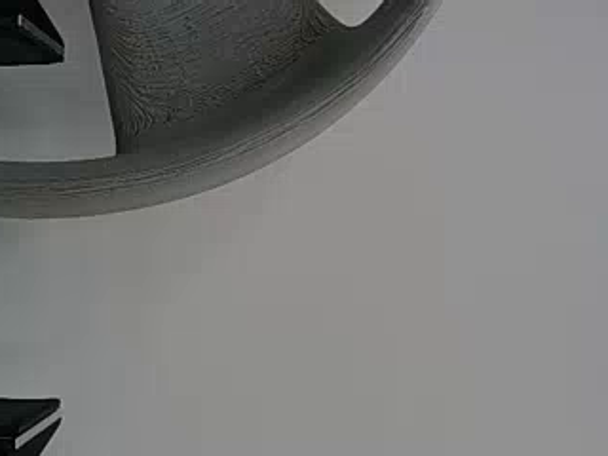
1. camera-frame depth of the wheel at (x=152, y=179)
Approximately 4.2in.
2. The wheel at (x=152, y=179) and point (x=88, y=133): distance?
Approximately 4.8in.
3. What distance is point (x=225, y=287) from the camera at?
Approximately 8.7in.
